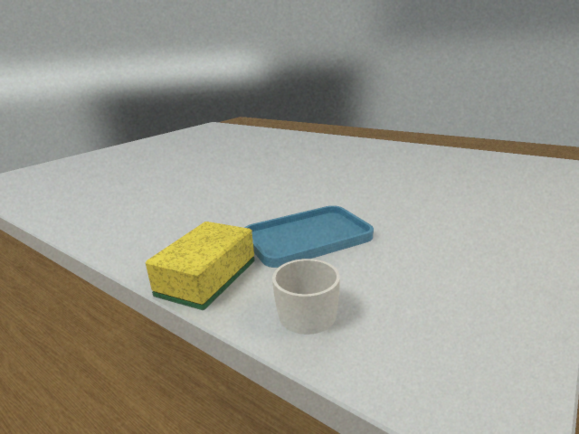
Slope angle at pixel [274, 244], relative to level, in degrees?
0 deg
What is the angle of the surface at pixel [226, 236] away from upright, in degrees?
90 deg
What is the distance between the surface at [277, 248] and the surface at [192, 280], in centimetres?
12.9 cm
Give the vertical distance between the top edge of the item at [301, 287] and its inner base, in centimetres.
3.8 cm
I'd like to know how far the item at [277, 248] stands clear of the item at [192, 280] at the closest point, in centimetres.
0.6 cm
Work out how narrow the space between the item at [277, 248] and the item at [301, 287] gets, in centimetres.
5.8 cm
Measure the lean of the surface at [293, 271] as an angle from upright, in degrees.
2 deg
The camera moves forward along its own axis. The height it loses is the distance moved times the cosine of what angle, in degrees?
66 deg
